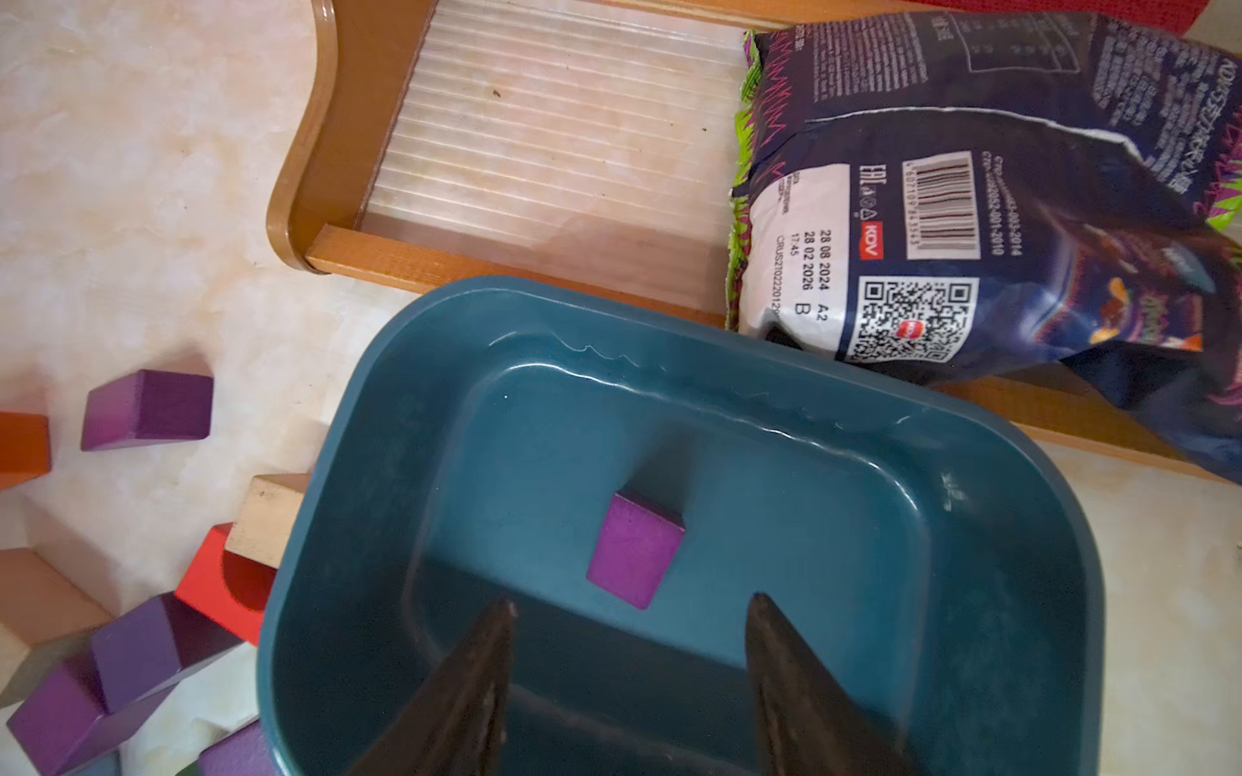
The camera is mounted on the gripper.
In image coordinates, is the plain wood block at pixel (273,499) located right or left of the purple cube at pixel (640,537)?
=> left
In comparison with the small wood block at pixel (226,583), is the purple cube at pixel (640,537) positioned left or right in the photo?
=> right
Is the purple cube at pixel (640,537) too wide to be grasped by fingers that can open only to 5.9 cm? Answer yes or no.
=> No.
